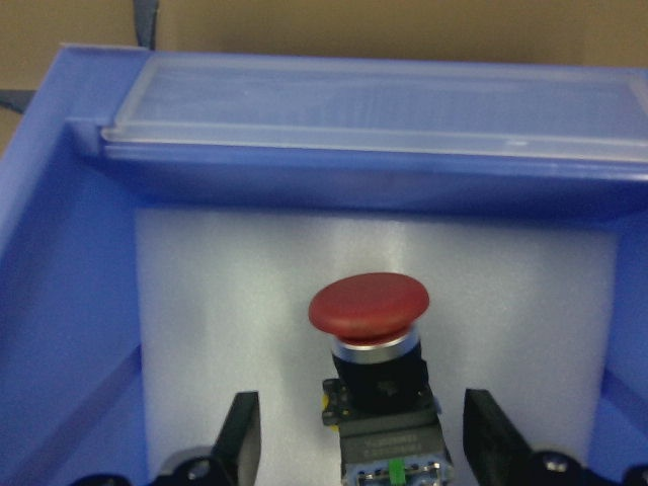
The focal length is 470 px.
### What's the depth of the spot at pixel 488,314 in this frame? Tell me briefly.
Depth: 6.8 inches.

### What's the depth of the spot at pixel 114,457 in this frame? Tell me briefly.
Depth: 6.4 inches.

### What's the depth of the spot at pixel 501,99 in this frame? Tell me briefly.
Depth: 5.4 inches.

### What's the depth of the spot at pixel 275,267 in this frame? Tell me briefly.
Depth: 6.8 inches.

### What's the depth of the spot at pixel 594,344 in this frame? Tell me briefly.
Depth: 6.8 inches.

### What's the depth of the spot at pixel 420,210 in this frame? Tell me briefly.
Depth: 6.4 inches.

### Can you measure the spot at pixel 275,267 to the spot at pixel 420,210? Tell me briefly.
Roughly 2.2 inches in a straight line.

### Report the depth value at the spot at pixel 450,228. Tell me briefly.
Depth: 6.6 inches.

